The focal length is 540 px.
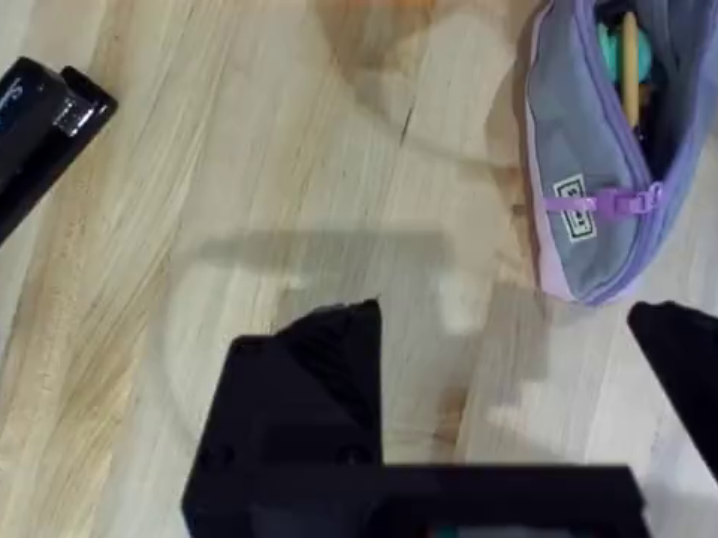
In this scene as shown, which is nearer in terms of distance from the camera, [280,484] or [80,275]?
[280,484]

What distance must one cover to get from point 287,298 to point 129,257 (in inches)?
4.49

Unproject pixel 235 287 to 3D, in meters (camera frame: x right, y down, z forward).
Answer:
(-0.086, 0.013, 0.387)

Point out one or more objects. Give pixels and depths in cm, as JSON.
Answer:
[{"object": "bag", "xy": [612, 165], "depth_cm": 30.0}]

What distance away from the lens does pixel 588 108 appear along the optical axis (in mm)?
311

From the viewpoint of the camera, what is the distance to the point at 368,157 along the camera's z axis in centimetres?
39.2

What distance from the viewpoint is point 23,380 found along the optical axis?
0.384m

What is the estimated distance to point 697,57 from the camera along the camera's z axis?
327mm

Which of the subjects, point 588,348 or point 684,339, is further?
point 588,348

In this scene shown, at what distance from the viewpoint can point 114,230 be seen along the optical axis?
390 millimetres

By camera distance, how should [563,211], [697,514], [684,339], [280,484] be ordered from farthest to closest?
[697,514] → [563,211] → [684,339] → [280,484]

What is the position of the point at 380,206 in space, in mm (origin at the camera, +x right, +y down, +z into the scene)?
(16, -44, 390)

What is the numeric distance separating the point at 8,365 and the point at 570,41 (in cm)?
42.5

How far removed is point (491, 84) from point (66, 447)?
1.289 feet

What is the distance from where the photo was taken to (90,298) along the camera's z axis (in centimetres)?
38.7

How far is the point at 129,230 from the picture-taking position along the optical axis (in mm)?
390

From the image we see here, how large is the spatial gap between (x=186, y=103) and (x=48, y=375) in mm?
212

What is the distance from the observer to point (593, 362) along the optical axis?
15.07 inches
